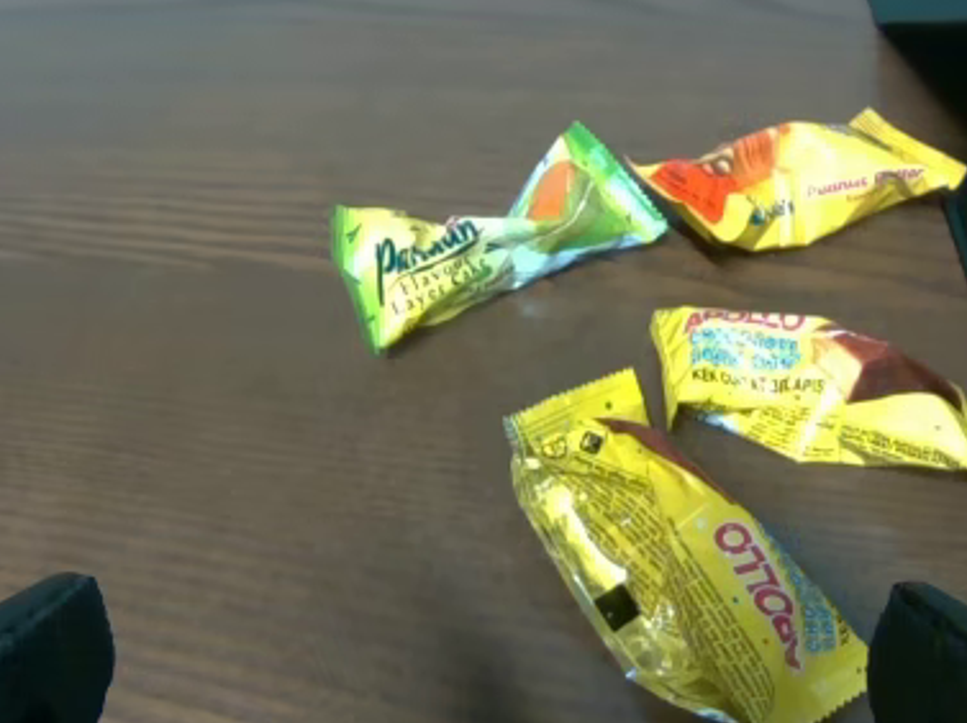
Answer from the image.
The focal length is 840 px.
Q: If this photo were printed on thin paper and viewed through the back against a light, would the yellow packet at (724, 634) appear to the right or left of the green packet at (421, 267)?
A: Left.
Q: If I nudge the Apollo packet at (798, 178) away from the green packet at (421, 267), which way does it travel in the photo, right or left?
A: Right.
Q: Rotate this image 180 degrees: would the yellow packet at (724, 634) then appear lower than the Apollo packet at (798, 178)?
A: No.
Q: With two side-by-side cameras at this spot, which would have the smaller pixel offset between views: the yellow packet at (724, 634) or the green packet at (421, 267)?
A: The green packet.
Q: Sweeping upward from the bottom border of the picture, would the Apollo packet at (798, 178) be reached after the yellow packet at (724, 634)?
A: Yes.
